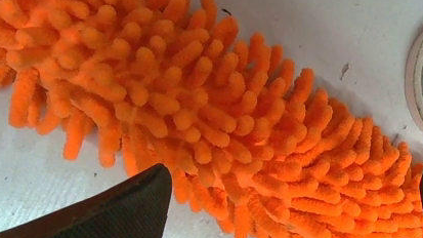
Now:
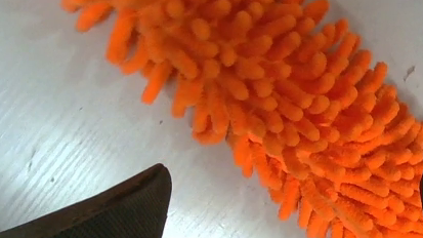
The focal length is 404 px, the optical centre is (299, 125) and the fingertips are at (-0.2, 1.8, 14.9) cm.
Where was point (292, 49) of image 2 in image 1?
[207, 75]
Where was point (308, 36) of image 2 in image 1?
[220, 58]
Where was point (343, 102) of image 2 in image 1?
[271, 117]
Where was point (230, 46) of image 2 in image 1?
[142, 85]
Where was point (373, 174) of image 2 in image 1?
[321, 183]
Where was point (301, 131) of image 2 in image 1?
[233, 156]
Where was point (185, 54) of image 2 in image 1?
[95, 102]
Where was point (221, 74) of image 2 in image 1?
[139, 114]
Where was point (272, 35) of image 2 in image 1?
[182, 65]
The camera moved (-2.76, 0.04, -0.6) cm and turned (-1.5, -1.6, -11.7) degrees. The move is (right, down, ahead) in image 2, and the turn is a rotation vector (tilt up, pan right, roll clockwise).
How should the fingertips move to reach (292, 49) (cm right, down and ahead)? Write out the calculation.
Same point in image 1: (207, 75)
Lens distortion: small
Corrected for the turn = (207, 75) rotated by (1.5, 1.6, 11.7) degrees = (231, 48)
Parallax in x = 231 - 292 = -61 px
Pixels from centre = 231 - 299 = -68 px
Depth = (focal length * move right - pixels from centre * move ahead) / parallax = (404 * (-2.76) - (-68) * (-0.6)) / (-61) = (-1115.04 - 40.8) / (-61) = -1155.84 / (-61) = 18.9 cm
Right of the camera = (x - centre x) * depth / focal length = (292 - 299) * 18.9 / 404 = -0.3 cm
Down from the camera = (y - centre y) * depth / focal length = (49 - 125) * 18.9 / 404 = -3.6 cm
Offset = (right, down, depth) - fingertips = (-0.3, -3.6, 18.9) - (-0.2, 1.8, 14.9) = (-0.1, -5.4, 4.0) cm
Between the fingers? no
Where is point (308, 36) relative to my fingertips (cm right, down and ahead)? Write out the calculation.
Same point in image 1: (220, 58)
Lens distortion: small
Corrected for the turn = (220, 58) rotated by (1.5, 1.6, 11.7) degrees = (247, 34)
Parallax in x = 247 - 308 = -61 px
Pixels from centre = 247 - 299 = -52 px
Depth = (focal length * move right - pixels from centre * move ahead) / parallax = (404 * (-2.76) - (-52) * (-0.6)) / (-61) = (-1115.04 - 31.2) / (-61) = -1146.24 / (-61) = 18.8 cm
Right of the camera = (x - centre x) * depth / focal length = (308 - 299) * 18.8 / 404 = 0.4 cm
Down from the camera = (y - centre y) * depth / focal length = (36 - 125) * 18.8 / 404 = -4.1 cm
Offset = (right, down, depth) - fingertips = (0.4, -4.1, 18.8) - (-0.2, 1.8, 14.9) = (0.6, -5.9, 3.9) cm
Between the fingers? no
